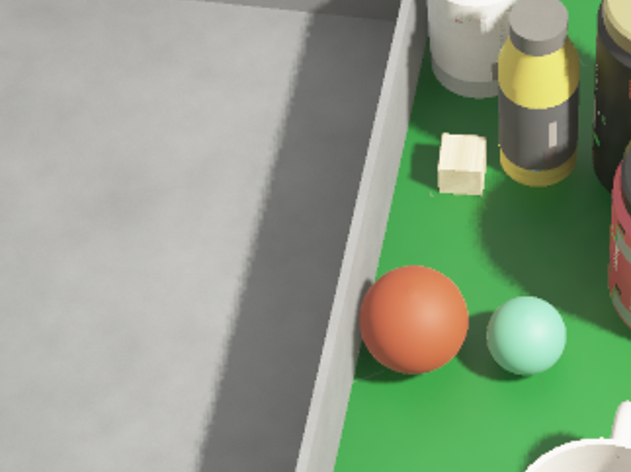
> Can you tell how far the cube at (462, 164) is from the camera?
Options: 1.25 m | 2.52 m
1.25 m
> I want to know how far pixel (32, 157) is from the camera.
Options: 1.30 m | 2.23 m | 0.76 m
1.30 m
> what depth is pixel (444, 47) at
Options: 1.28 m | 0.85 m
1.28 m
> Does pixel (174, 94) lie beyond 1 m of the camera?
Options: Yes | No
Yes
